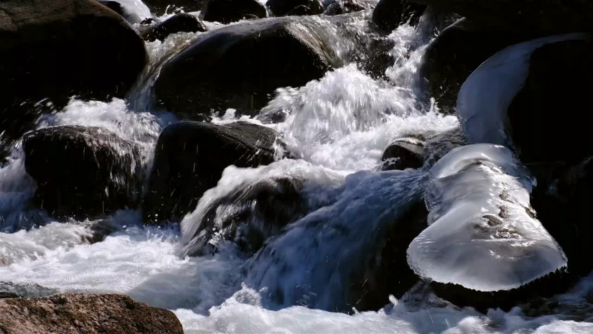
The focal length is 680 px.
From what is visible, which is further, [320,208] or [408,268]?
[320,208]

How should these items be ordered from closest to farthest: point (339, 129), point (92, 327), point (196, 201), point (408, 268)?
point (92, 327), point (408, 268), point (196, 201), point (339, 129)

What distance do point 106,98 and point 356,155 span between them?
3.18m

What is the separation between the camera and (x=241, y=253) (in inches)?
193

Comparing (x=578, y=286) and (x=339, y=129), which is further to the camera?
(x=339, y=129)

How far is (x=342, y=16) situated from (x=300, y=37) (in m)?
1.60

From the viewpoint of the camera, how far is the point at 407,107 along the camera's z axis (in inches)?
279

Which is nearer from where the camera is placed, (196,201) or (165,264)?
(165,264)

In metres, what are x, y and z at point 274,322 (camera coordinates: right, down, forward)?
(-0.12, 0.80, 3.49)

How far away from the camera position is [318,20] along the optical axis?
8.32 metres

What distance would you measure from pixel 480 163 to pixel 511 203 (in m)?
0.59

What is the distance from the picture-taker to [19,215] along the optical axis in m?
6.00

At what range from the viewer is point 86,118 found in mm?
7180

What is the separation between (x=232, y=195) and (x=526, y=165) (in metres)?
2.21

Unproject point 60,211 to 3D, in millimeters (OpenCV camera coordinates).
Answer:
(-2089, 396, 6000)

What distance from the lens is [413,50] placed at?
818 centimetres

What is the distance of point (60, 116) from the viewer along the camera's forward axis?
7312 millimetres

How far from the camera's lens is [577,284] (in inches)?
147

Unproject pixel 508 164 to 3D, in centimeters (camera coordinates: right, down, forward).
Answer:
(131, -1, 419)

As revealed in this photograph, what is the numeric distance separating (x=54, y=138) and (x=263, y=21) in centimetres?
298

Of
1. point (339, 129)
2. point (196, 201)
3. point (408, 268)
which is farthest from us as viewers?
point (339, 129)

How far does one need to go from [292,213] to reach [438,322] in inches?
73.1

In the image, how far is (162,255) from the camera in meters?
5.05
